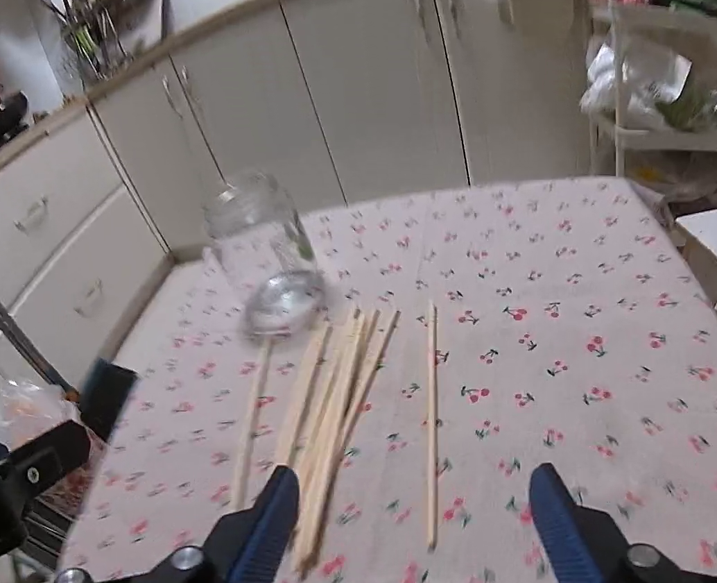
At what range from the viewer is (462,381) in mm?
275

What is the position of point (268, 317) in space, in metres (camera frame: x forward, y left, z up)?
(0.397, 0.085, -0.023)

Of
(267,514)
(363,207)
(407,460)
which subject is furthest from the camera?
(363,207)

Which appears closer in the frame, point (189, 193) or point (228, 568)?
point (228, 568)

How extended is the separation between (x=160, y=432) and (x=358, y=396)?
17.9cm

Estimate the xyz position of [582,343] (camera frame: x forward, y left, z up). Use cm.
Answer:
(26.6, -15.4, -3.2)

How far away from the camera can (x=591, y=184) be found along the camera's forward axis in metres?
0.414

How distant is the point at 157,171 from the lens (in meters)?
1.330

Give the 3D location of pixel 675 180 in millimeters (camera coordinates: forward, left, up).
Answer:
(798, -737, 307)

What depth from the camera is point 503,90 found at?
96.5 cm

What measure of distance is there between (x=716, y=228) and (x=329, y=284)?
67.0 centimetres

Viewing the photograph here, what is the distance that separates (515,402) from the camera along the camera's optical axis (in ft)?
0.815

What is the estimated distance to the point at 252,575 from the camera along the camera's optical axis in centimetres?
6.9

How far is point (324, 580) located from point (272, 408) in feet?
0.460

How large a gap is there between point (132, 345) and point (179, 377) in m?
1.094

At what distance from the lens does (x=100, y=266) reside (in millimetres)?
1232

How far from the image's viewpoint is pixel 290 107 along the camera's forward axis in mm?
1126

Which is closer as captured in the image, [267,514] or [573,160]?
[267,514]

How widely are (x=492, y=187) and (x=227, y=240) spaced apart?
0.291 meters

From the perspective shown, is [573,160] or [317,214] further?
[573,160]

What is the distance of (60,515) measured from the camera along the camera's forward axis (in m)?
0.512

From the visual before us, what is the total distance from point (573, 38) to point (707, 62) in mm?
318

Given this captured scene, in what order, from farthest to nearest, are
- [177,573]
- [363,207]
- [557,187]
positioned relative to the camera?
1. [363,207]
2. [557,187]
3. [177,573]
